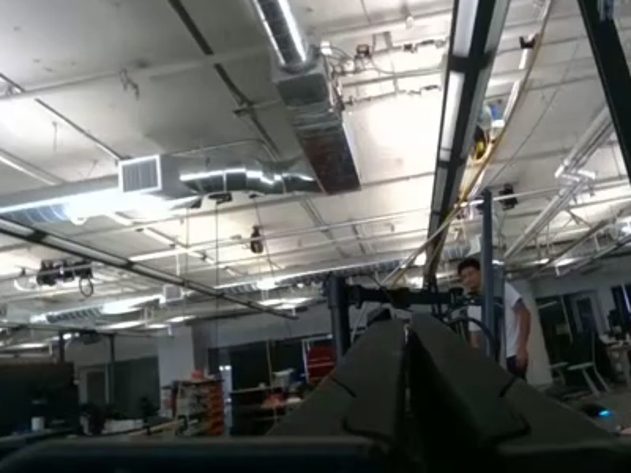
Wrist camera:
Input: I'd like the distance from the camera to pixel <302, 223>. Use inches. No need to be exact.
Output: It's 203 inches away.
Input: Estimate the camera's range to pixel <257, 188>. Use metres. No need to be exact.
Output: About 3.66 metres from the camera.
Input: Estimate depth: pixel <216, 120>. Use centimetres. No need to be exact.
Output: The depth is 360 centimetres.
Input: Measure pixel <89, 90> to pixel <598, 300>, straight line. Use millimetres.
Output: 4349 millimetres
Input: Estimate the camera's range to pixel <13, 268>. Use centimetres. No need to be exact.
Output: 522 centimetres, roughly.
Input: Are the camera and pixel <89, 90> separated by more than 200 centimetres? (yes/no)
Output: yes
